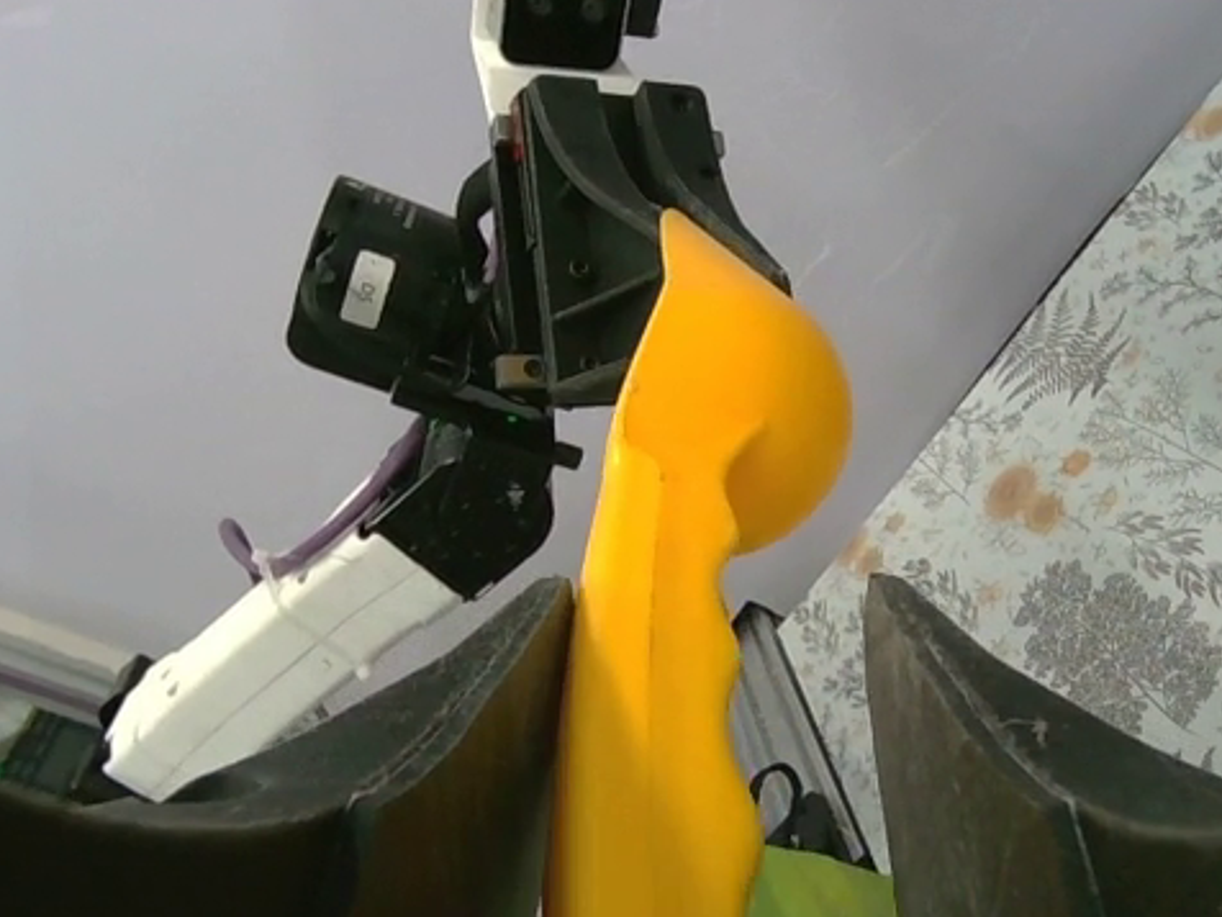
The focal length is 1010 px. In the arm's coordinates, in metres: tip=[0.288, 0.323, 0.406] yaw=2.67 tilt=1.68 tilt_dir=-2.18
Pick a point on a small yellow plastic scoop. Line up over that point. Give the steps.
Small yellow plastic scoop: pixel (732, 409)
Going straight down, the gripper lands at: (720, 595)
Offset right in the image ≈ 0.002 m
Offset up in the image ≈ 0.045 m
Image right, in the arm's axes = (cos(yaw), sin(yaw)) = (cos(2.67), sin(2.67)) = (-0.891, 0.454)
Image up, in the arm's axes = (-sin(yaw), cos(yaw)) = (-0.454, -0.891)
Move = offset right · image right + offset up · image up = 0.002 · (-0.891, 0.454) + 0.045 · (-0.454, -0.891) = (-0.022, -0.039) m
Target = tip + move = (0.288, 0.323) + (-0.022, -0.039) = (0.266, 0.284) m
Distance to move = √((-0.022)² + (-0.039)²) = 0.045 m
Lined up before moving (within 0.02 m)? 0.045 ≥ 0.02, so no
